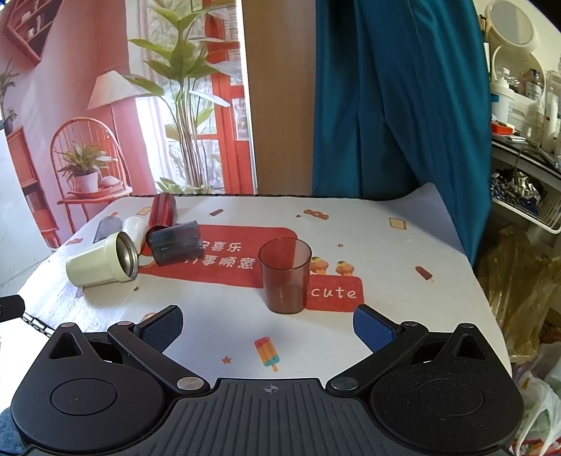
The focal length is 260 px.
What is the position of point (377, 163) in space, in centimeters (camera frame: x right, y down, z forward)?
(24.6, -18.6, 55.4)

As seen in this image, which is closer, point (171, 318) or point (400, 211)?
point (171, 318)

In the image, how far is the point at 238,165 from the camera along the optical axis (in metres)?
0.876

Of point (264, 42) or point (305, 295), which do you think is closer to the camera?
point (305, 295)

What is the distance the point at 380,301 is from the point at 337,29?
1.757ft

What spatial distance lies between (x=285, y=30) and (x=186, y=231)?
0.552m

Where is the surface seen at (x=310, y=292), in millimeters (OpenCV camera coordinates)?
(61, 75, 401)

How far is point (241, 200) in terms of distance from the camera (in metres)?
0.674

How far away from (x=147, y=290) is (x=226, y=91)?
0.649m

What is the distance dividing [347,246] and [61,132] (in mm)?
1135

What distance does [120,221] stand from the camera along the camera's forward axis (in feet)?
1.743

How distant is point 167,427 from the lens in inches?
1.58

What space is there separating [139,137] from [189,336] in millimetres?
778

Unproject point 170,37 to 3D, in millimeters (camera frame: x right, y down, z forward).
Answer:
(-321, -658, 593)

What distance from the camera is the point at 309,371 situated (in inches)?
11.48

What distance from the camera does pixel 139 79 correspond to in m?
0.671

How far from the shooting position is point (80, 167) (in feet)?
2.779

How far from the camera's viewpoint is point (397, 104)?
40.5 cm

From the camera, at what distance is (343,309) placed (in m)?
0.366

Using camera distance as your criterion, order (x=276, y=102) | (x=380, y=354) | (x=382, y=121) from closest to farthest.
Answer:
(x=380, y=354) → (x=382, y=121) → (x=276, y=102)

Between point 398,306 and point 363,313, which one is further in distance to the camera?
point 398,306

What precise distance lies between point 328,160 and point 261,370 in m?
0.489

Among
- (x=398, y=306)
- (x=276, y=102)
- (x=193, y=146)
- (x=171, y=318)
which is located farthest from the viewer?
(x=193, y=146)
